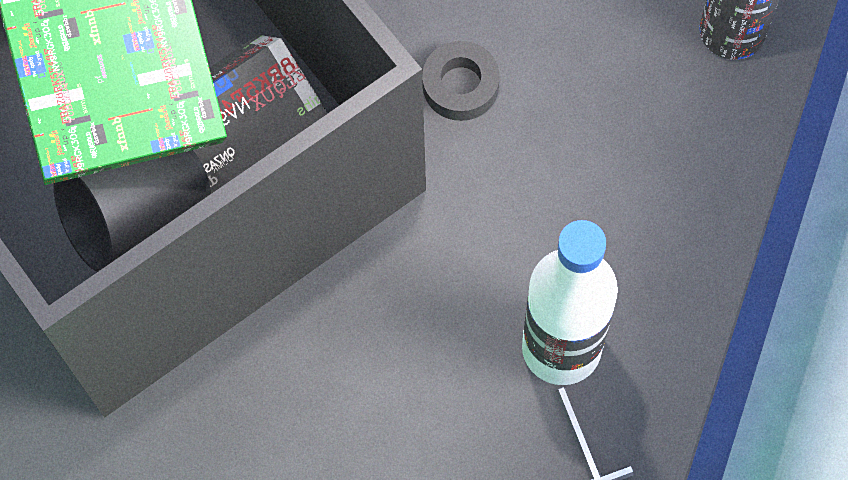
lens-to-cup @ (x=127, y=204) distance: 1.27 m.
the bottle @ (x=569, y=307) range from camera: 1.23 m.
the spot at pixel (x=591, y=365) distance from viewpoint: 1.35 m.
